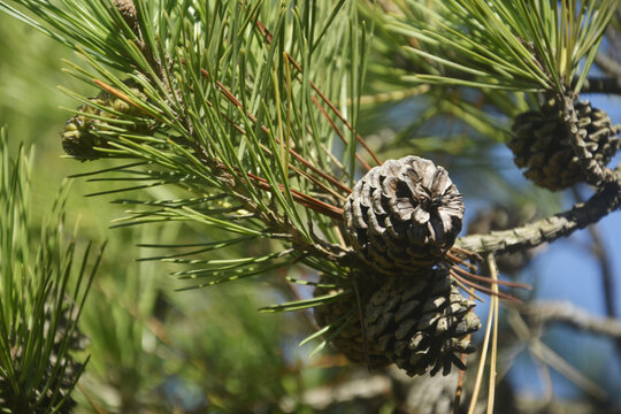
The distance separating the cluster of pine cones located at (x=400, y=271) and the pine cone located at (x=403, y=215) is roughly 3 cm.
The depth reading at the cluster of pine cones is 39 cm.
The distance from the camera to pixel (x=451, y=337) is 39 cm.
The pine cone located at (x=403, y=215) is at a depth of 37 cm.
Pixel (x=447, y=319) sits 38 cm from the camera.
